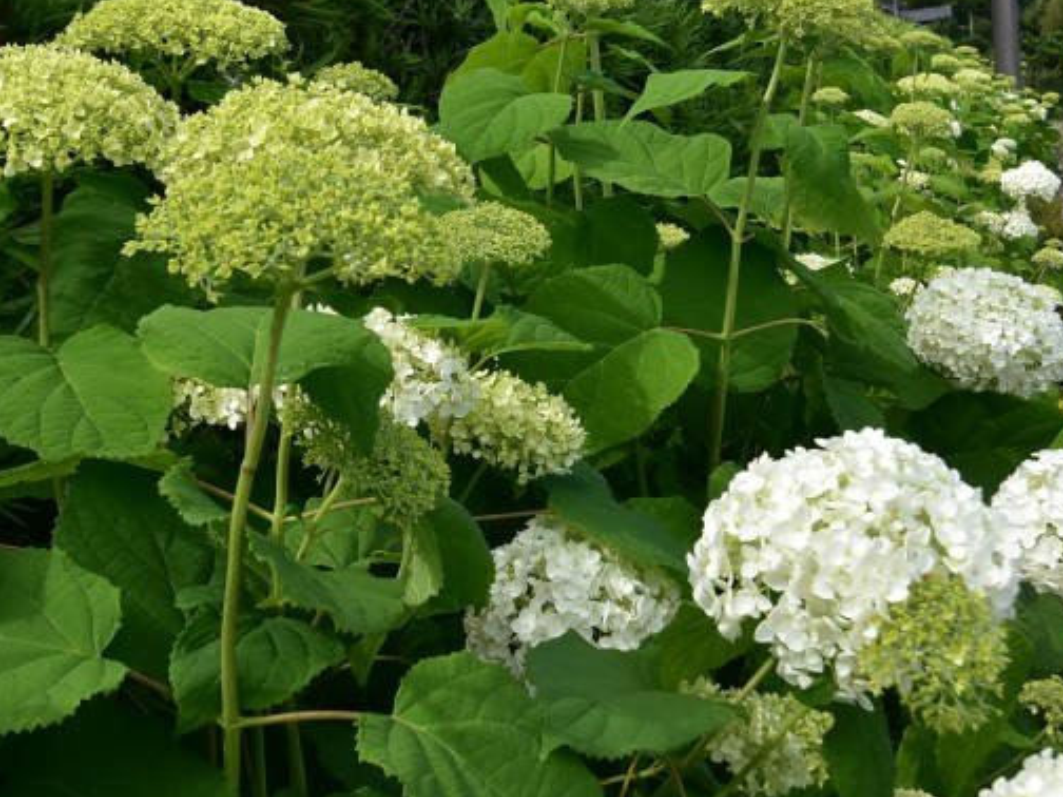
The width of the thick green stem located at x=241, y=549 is 0.8cm.
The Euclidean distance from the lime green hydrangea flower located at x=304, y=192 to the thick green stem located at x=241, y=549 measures 16.2cm.
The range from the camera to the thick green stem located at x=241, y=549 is 74.8cm.
